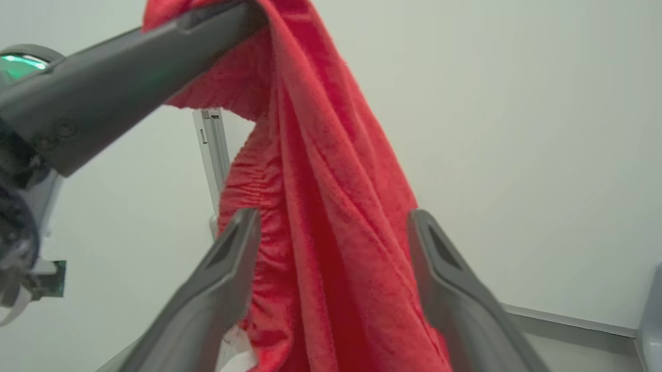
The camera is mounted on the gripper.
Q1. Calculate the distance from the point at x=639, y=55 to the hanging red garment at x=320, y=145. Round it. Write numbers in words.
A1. Sixty-five centimetres.

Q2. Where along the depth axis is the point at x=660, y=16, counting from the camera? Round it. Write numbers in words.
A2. Fifty-two centimetres.

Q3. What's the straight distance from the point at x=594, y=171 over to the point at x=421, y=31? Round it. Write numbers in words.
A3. Thirty-eight centimetres.

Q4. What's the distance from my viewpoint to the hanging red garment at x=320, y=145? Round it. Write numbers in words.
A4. Thirteen centimetres.

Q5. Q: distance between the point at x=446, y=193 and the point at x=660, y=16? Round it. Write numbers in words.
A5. Forty-two centimetres.

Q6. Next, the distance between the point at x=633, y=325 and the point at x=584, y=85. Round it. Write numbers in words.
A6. Forty-five centimetres.

